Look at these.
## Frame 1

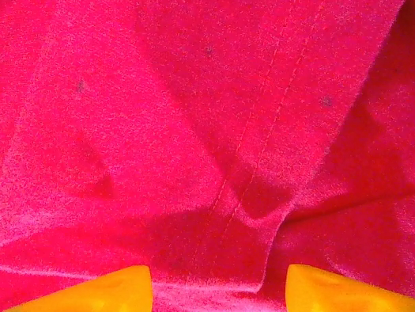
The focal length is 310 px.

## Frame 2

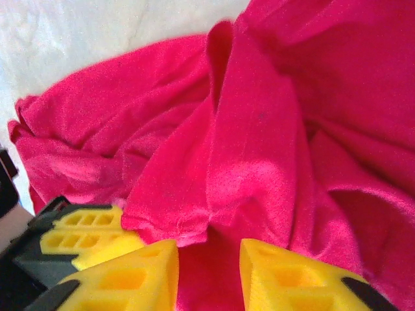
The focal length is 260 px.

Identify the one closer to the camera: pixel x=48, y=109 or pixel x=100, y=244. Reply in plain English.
Looking at pixel x=48, y=109 and pixel x=100, y=244, the camera sits closer to pixel x=100, y=244.

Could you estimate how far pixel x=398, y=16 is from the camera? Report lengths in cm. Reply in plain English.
Pixel x=398, y=16 appears at a camera distance of 11.5 cm.

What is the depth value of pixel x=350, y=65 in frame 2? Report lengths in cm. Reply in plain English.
As far as I can tell, pixel x=350, y=65 in frame 2 is 13.0 cm from the camera.

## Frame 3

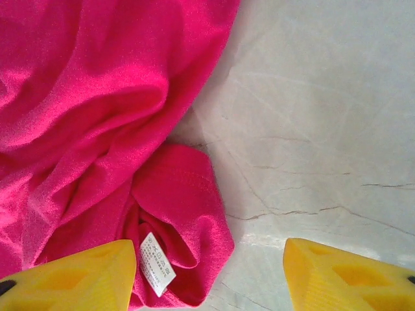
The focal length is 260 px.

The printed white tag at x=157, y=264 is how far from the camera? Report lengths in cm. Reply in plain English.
Along the camera's viewing axis, the printed white tag at x=157, y=264 is 14.5 cm out.

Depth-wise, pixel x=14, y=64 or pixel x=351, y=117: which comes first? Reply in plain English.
Of the two, pixel x=14, y=64 and pixel x=351, y=117, the one nearest the camera is pixel x=351, y=117.

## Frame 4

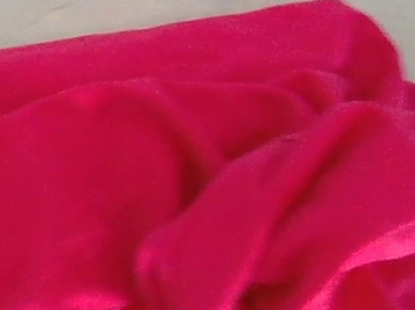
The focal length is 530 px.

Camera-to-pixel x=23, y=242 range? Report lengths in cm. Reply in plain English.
The depth of pixel x=23, y=242 is 18.0 cm.

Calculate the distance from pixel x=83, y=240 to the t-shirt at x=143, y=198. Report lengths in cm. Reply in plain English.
The estimated distance from the t-shirt at x=143, y=198 to pixel x=83, y=240 is 2.8 cm.

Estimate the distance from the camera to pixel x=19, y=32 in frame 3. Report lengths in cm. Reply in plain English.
Pixel x=19, y=32 in frame 3 has a depth from the camera of 14.9 cm.

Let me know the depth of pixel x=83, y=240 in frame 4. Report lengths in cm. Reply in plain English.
The picture puts pixel x=83, y=240 in frame 4 at a depth of 18.6 cm.

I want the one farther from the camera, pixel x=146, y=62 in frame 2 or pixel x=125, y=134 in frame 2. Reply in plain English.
Between pixel x=125, y=134 in frame 2 and pixel x=146, y=62 in frame 2, the one that lies farther from the camera is pixel x=125, y=134 in frame 2.

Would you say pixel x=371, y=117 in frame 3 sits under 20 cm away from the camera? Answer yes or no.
Yes

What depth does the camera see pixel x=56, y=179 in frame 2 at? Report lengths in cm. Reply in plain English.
The depth at pixel x=56, y=179 in frame 2 is 37.6 cm.

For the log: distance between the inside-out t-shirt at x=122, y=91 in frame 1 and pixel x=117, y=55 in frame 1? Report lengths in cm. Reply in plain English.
The estimated distance from pixel x=117, y=55 in frame 1 to the inside-out t-shirt at x=122, y=91 in frame 1 is 1.0 cm.

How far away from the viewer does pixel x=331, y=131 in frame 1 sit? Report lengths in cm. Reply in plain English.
The depth of pixel x=331, y=131 in frame 1 is 8.0 cm.

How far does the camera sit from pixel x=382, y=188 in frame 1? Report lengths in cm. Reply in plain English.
Along the camera's viewing axis, pixel x=382, y=188 in frame 1 is 8.7 cm out.

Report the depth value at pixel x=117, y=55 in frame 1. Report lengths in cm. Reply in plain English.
The distance between the lens and pixel x=117, y=55 in frame 1 is 8.4 cm.

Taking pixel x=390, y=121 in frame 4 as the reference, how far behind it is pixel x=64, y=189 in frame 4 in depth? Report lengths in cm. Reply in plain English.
The offset in depth of pixel x=64, y=189 in frame 4 relative to pixel x=390, y=121 in frame 4 is 3.7 cm.

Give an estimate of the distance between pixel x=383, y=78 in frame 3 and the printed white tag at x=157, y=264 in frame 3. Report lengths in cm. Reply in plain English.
A straight line from pixel x=383, y=78 in frame 3 to the printed white tag at x=157, y=264 in frame 3 would be 14.6 cm long.

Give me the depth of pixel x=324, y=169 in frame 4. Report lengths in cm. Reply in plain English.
In camera coordinates, pixel x=324, y=169 in frame 4 has a depth of 15.3 cm.

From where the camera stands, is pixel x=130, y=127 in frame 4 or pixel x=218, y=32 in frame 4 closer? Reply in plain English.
From the camera's viewpoint, the closer of pixel x=130, y=127 in frame 4 and pixel x=218, y=32 in frame 4 is pixel x=130, y=127 in frame 4.

